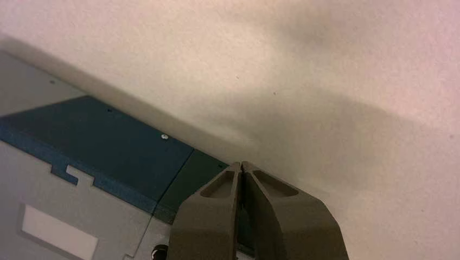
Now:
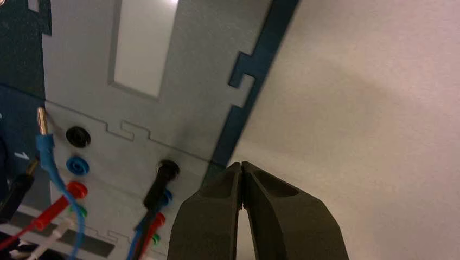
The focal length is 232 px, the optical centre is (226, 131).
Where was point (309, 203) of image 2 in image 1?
on the gripper
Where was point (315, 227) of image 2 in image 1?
on the gripper
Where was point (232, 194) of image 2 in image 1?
on the gripper
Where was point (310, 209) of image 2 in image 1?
on the gripper
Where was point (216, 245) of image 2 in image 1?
on the gripper
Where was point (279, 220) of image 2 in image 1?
on the gripper
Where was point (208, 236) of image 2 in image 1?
on the gripper
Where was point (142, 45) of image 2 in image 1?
out of view
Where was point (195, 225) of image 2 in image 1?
on the gripper
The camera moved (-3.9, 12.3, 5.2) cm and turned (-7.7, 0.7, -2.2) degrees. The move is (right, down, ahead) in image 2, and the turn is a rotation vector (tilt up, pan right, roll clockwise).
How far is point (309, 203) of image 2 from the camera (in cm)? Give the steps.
Match in image 1: it moves with the camera, so can't triangulate
Depth ≈ 8.2 cm
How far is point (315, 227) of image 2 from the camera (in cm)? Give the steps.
Match in image 1: it moves with the camera, so can't triangulate
Depth ≈ 7.1 cm
